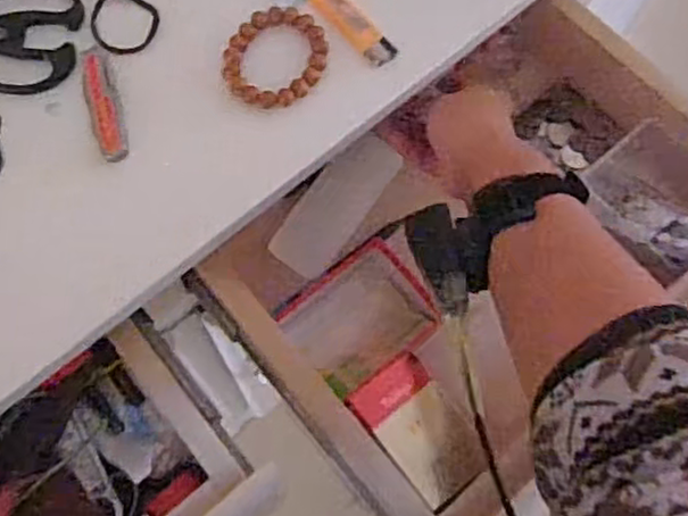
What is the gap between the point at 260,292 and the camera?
0.658m

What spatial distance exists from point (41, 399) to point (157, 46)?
0.258m

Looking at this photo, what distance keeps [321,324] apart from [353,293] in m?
0.035

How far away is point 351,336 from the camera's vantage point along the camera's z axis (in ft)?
2.069

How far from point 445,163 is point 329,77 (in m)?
0.101

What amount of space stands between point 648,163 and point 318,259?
28.4cm

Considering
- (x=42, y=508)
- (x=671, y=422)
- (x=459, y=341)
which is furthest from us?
(x=42, y=508)

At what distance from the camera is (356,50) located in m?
0.552

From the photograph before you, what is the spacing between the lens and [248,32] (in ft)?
1.819

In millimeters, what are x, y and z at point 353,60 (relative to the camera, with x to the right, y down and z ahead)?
(6, -142, 550)

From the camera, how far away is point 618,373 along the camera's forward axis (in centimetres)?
35.6

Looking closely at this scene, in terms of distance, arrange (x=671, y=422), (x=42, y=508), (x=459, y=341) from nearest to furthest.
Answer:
(x=671, y=422), (x=459, y=341), (x=42, y=508)

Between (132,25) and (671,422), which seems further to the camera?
(132,25)

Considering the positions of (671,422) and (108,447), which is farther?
(108,447)

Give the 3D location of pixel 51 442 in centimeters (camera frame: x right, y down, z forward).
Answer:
(-19.9, 12.2, 54.9)

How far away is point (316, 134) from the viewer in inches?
21.48

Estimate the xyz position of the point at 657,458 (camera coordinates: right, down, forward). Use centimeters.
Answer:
(11.9, 7.4, 32.0)

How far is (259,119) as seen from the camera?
1.767 ft

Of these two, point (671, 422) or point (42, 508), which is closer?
point (671, 422)

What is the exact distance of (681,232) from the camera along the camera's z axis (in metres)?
0.620

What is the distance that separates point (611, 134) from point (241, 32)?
0.331 metres

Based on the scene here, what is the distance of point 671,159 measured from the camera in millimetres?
644

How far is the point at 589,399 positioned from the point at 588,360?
1.7 centimetres
